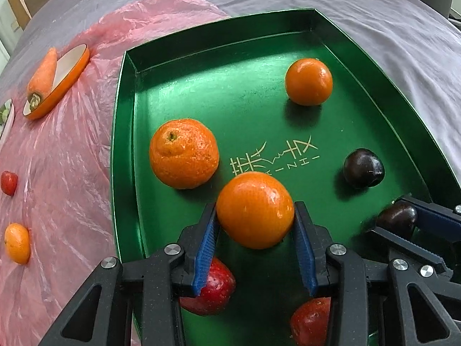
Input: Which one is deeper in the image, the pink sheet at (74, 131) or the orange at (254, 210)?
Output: The pink sheet is more distant.
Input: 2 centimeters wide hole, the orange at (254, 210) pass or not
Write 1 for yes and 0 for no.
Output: 0
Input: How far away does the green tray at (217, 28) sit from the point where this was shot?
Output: Its depth is about 20.2 centimeters.
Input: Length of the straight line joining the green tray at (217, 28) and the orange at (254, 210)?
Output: It comes to 19.1 centimeters.
